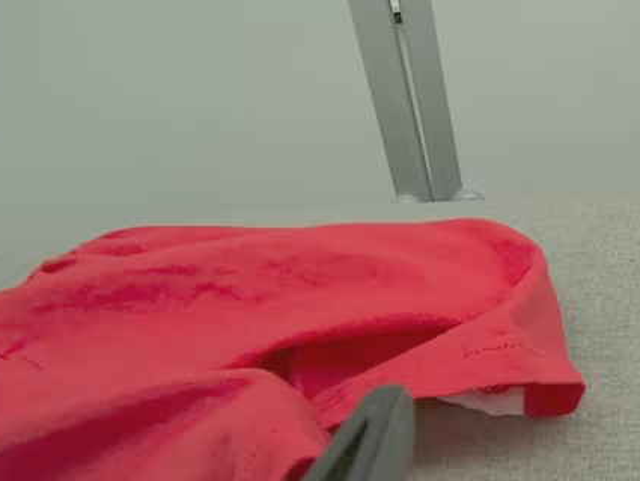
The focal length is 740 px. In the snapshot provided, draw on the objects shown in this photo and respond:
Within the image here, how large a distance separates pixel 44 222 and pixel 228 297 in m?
0.750

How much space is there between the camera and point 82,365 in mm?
279

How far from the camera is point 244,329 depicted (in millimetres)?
273

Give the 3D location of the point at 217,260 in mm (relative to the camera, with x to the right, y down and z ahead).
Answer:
(-37, 8, 307)

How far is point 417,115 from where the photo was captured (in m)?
0.781

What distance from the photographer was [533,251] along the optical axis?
26.9 cm

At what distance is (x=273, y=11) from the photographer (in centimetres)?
78.3

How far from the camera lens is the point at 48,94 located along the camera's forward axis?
90.8cm

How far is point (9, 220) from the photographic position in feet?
3.286

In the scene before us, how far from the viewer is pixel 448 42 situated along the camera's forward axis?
737 mm

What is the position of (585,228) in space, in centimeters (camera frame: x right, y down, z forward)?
(13.6, -0.8, 37.7)

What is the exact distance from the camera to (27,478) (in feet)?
0.765

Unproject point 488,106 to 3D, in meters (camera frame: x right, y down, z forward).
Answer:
(0.166, -0.134, 0.750)

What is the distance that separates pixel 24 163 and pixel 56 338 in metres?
0.684
